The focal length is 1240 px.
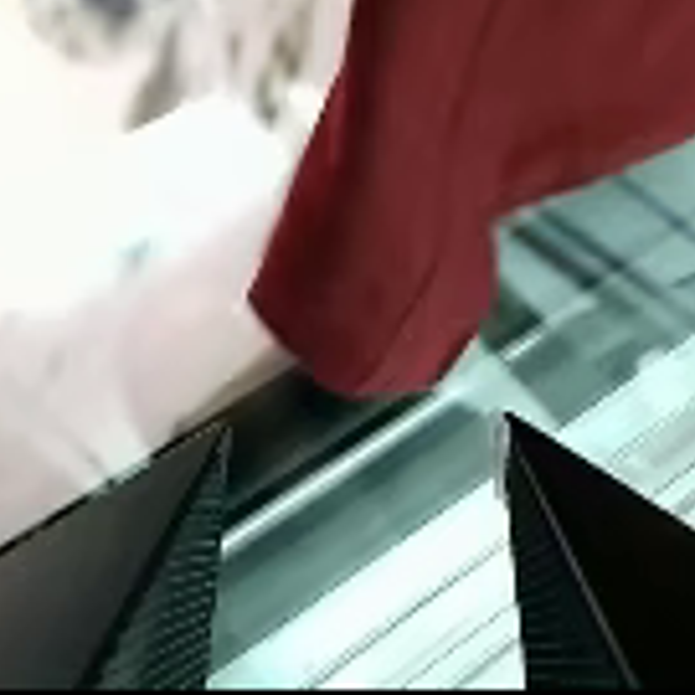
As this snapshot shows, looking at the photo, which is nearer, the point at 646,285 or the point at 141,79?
the point at 141,79

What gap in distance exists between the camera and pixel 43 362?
0.798 ft

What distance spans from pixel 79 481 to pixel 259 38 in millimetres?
106

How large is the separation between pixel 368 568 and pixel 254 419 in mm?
83

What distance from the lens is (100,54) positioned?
0.21 metres

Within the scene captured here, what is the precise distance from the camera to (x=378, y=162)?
25.9 centimetres

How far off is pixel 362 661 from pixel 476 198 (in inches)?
6.60

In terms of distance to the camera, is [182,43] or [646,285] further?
[646,285]

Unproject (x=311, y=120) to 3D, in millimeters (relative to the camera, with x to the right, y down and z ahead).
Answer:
(-7, -46, 250)

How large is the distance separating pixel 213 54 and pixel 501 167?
0.306 ft

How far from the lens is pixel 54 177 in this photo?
0.717ft

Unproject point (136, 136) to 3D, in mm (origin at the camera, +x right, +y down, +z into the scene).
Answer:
(-39, -39, 224)

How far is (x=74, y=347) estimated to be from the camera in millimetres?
245

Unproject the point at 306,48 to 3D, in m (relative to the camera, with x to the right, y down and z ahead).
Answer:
(-0.008, -0.058, 0.236)

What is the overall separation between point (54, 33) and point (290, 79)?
52 mm

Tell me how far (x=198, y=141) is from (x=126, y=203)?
0.02 metres

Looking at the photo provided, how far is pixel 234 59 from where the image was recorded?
227 mm

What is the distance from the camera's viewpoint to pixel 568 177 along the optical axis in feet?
1.01

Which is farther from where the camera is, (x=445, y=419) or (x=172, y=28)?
(x=445, y=419)

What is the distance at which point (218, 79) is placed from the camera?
22.7 cm

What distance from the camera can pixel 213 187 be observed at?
24.3cm
